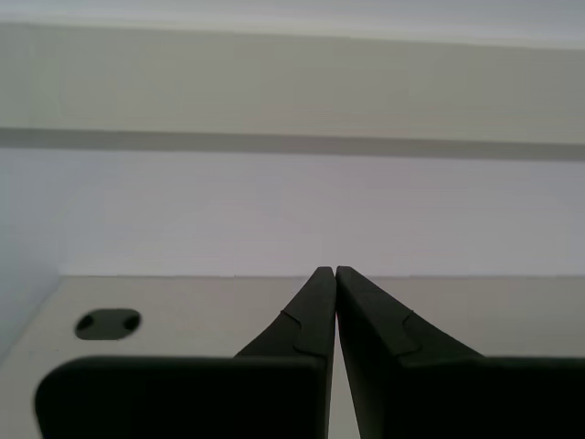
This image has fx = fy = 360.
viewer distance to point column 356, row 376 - 8.0 centimetres.
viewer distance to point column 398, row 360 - 5.6 centimetres.
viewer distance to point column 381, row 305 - 7.7 centimetres.
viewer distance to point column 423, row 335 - 6.4 centimetres.
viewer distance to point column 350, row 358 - 8.5 centimetres.
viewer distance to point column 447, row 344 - 6.1 centimetres.
